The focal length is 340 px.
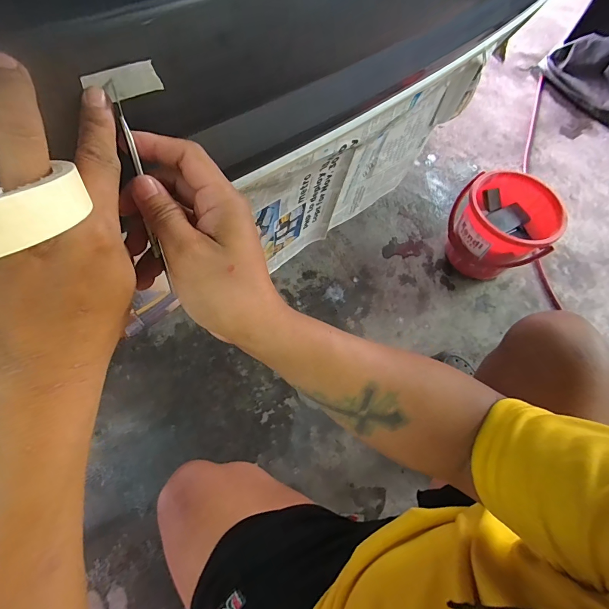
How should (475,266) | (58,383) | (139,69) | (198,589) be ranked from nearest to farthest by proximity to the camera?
(58,383), (139,69), (198,589), (475,266)

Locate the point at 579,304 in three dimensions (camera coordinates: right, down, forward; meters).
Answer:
(0.817, -0.001, 1.013)

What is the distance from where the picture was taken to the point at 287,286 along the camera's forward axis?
0.973 meters

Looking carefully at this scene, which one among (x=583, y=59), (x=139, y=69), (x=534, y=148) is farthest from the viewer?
(x=583, y=59)

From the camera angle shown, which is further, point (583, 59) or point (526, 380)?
point (583, 59)

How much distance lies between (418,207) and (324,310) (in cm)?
52.7

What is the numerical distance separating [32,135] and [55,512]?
195 mm

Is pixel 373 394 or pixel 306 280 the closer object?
pixel 373 394

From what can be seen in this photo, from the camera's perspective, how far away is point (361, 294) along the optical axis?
3.230 feet

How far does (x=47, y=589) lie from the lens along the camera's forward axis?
182 mm

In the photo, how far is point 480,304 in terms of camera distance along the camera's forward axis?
99.8 centimetres

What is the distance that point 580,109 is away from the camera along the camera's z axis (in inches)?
60.99

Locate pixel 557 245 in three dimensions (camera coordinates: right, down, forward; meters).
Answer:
(0.847, -0.198, 1.143)

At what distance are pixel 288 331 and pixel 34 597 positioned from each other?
0.643ft

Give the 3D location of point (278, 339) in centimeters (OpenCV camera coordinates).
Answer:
(-1.8, 2.4, 23.5)

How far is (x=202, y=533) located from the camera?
0.479 metres

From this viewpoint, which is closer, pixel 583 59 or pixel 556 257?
pixel 556 257

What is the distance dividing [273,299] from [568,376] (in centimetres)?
38.6

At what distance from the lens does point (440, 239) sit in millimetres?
1081

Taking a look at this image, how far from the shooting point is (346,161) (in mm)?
493

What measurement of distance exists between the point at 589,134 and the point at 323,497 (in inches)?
69.45

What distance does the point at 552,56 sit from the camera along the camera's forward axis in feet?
5.411

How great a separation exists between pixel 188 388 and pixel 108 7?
79.8 centimetres
